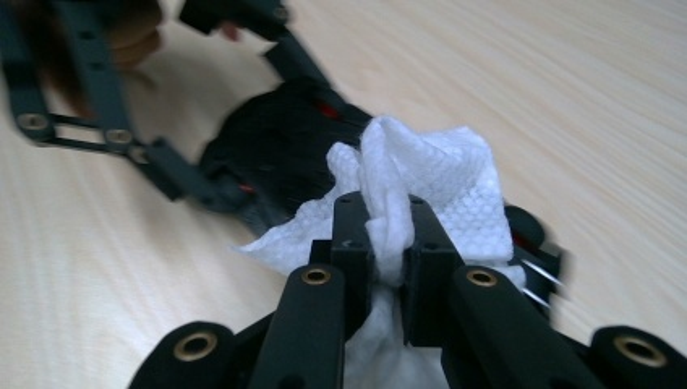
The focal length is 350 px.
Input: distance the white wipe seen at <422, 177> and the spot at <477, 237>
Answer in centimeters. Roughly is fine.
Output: about 2cm
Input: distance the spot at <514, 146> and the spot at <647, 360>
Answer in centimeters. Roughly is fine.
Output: about 16cm
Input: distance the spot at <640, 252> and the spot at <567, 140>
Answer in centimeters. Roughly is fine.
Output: about 7cm
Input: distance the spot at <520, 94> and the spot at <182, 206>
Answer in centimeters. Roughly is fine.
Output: about 21cm
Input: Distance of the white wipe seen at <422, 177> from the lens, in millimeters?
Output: about 106mm
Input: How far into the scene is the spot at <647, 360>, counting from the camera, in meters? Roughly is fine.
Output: about 0.05m
